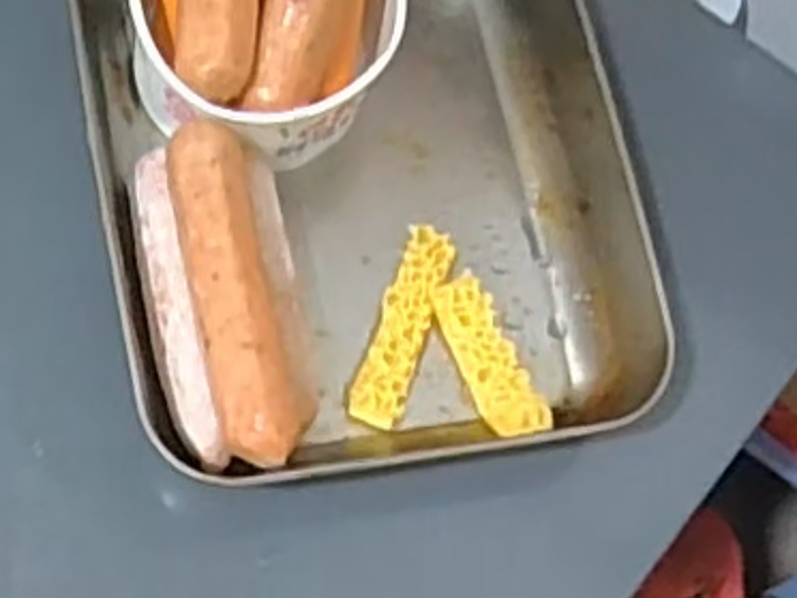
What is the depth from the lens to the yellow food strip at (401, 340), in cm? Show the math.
Opposite edges: (435, 228), (368, 428)
Actual size across the view ≈ 8.2 cm
Size in pixels = sqrt((435 - 368)^2 + (428 - 228)^2) = 211 px
Focal length ≈ 1230 px
Depth = focal length * actual size / size in pixels = 1230 * 8.2 / 211 = 47.8 cm
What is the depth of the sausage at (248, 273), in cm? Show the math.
Opposite edges: (208, 120), (275, 467)
Actual size across the view ≈ 12.4 cm
Size in pixels = sqrt((275 - 208)^2 + (467 - 120)^2) = 353 px
Depth = focal length * actual size / size in pixels = 1230 * 12.4 / 353 = 43.2 cm
